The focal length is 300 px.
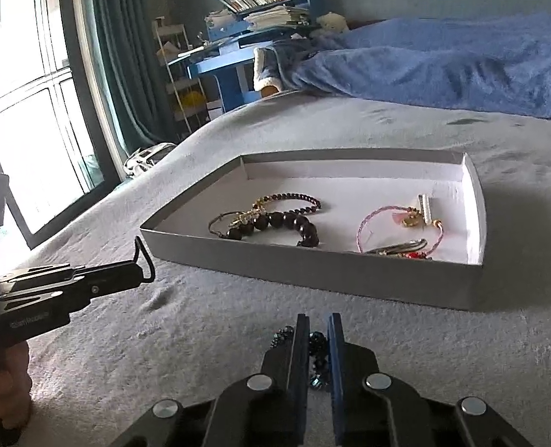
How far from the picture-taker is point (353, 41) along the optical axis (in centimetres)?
110.2

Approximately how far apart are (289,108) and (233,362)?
84.8 centimetres

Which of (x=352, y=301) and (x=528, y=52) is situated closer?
(x=352, y=301)

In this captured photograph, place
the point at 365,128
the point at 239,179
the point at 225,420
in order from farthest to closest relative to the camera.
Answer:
the point at 365,128
the point at 239,179
the point at 225,420

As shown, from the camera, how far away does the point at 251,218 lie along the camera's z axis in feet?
0.959

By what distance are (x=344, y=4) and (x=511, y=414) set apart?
1936 mm

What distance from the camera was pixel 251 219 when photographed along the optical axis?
0.953 feet

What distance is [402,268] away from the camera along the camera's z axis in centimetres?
15.8

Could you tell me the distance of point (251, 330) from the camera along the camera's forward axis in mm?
184

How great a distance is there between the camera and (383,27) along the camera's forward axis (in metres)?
1.007

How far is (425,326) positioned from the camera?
6.01 inches

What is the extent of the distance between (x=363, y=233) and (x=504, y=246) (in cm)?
12.1

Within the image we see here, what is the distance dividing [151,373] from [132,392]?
0.75 inches

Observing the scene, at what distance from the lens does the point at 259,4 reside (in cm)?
146.2

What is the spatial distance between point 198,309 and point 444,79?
91.3cm

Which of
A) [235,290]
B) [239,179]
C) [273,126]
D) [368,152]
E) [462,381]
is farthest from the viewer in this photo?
[273,126]

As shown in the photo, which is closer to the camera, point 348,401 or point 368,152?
point 348,401

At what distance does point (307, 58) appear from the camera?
1.034 metres

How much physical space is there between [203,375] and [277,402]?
0.110 meters

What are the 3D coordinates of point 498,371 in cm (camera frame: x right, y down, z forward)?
(11.3, 7.5, 11.0)

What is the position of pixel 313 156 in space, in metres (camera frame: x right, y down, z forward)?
(0.044, -0.082, 0.361)

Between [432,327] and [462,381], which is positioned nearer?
[462,381]

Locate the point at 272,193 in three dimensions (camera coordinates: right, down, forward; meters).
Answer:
(-0.004, -0.036, 0.360)
